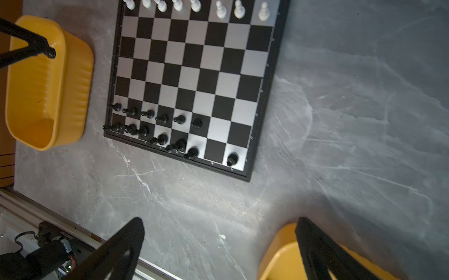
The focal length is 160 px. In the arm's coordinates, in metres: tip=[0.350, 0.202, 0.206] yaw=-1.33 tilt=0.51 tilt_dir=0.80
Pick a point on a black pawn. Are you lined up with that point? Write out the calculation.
Black pawn: pixel (233, 159)
Spot straight below the gripper: (247, 163)
Offset right in the image ≈ -0.020 m
Offset up in the image ≈ 0.009 m
Image right, in the arm's axes = (cos(yaw), sin(yaw)) = (cos(-1.33), sin(-1.33)) = (0.238, -0.971)
Image up, in the arm's axes = (-sin(yaw), cos(yaw)) = (0.971, 0.238)
Move = offset right * image right + offset up * image up = -0.020 * (0.238, -0.971) + 0.009 * (0.971, 0.238) = (0.004, 0.022) m
Target = tip + move = (0.350, 0.202) + (0.004, 0.022) = (0.354, 0.224) m
Length of the move = sqrt(0.004^2 + 0.022^2) = 0.022 m
Lined up (within 0.02 m)? 0.022 >= 0.02, so no
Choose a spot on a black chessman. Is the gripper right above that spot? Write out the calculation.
Black chessman: pixel (192, 154)
Spot straight below the gripper: (247, 163)
Offset right in the image ≈ -0.091 m
Offset up in the image ≈ 0.013 m
Image right, in the arm's axes = (cos(yaw), sin(yaw)) = (cos(-1.33), sin(-1.33)) = (0.238, -0.971)
Image up, in the arm's axes = (-sin(yaw), cos(yaw)) = (0.971, 0.238)
Move = offset right * image right + offset up * image up = -0.091 * (0.238, -0.971) + 0.013 * (0.971, 0.238) = (-0.009, 0.091) m
Target = tip + move = (0.350, 0.202) + (-0.009, 0.091) = (0.341, 0.293) m
Length of the move = sqrt((-0.009)^2 + 0.091^2) = 0.091 m
Lined up (within 0.02 m)? 0.091 >= 0.02, so no
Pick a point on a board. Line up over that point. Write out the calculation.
Board: pixel (194, 63)
Spot straight below the gripper: (247, 163)
Offset right in the image ≈ -0.091 m
Offset up in the image ≈ 0.160 m
Image right, in the arm's axes = (cos(yaw), sin(yaw)) = (cos(-1.33), sin(-1.33)) = (0.238, -0.971)
Image up, in the arm's axes = (-sin(yaw), cos(yaw)) = (0.971, 0.238)
Move = offset right * image right + offset up * image up = -0.091 * (0.238, -0.971) + 0.160 * (0.971, 0.238) = (0.134, 0.126) m
Target = tip + move = (0.350, 0.202) + (0.134, 0.126) = (0.484, 0.328) m
Length of the move = sqrt(0.134^2 + 0.126^2) = 0.184 m
Already lined up (within 0.02 m)? 0.184 >= 0.02, so no
